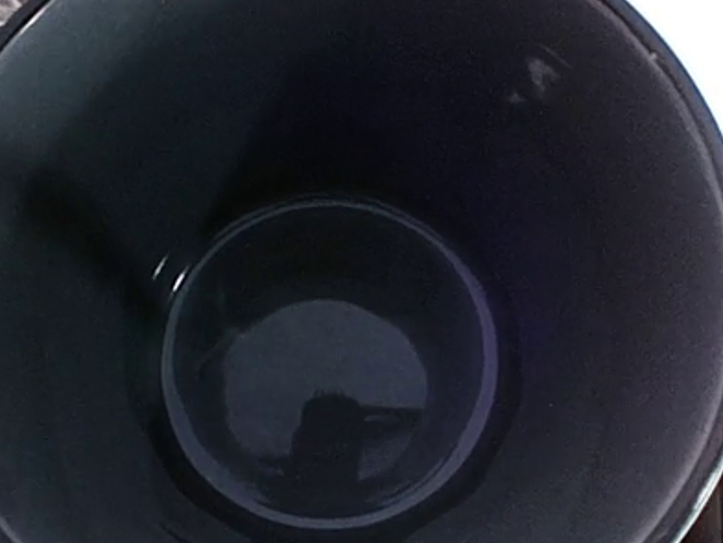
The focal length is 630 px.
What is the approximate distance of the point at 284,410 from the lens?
0.411 feet

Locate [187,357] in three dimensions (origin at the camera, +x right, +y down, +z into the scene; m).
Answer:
(-0.036, 0.018, 0.129)

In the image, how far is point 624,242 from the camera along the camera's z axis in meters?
0.091

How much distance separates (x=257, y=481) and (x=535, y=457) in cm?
5.7

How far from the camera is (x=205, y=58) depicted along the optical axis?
99 millimetres

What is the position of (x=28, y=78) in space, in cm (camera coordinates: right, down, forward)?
(-4.7, -2.8, 7.9)

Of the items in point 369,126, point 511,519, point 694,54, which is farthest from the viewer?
point 694,54

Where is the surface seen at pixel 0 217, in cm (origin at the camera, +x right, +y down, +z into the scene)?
(-5.2, -0.8, 8.1)

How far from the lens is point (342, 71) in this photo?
0.105 meters

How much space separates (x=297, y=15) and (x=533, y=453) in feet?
0.271

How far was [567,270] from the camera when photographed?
10.5 cm

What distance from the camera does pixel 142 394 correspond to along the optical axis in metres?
0.116

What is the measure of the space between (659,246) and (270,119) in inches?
2.76

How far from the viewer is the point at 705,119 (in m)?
0.076

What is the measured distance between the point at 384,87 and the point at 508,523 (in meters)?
0.075

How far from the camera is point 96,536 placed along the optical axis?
0.246ft

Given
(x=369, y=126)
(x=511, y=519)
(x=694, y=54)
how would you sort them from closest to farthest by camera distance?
(x=511, y=519), (x=369, y=126), (x=694, y=54)

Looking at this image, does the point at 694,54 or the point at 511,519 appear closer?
the point at 511,519

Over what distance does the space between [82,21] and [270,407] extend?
0.267ft

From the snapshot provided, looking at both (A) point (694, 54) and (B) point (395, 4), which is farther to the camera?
(A) point (694, 54)

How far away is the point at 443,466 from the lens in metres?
0.122

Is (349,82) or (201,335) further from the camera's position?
(201,335)
